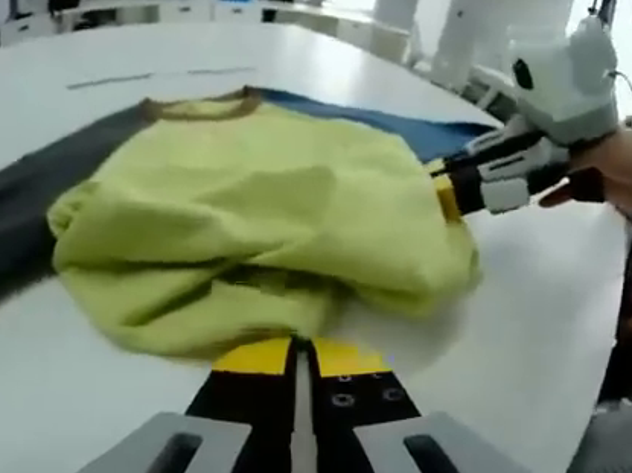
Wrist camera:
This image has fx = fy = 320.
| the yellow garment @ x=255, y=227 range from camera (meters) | 0.15 |
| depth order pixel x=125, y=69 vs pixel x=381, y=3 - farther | pixel x=381, y=3 |
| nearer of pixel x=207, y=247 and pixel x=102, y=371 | pixel x=102, y=371 |
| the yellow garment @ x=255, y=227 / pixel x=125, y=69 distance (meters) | 0.42 |
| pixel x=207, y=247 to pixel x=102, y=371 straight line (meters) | 0.07 |
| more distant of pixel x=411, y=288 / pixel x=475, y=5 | pixel x=475, y=5 |
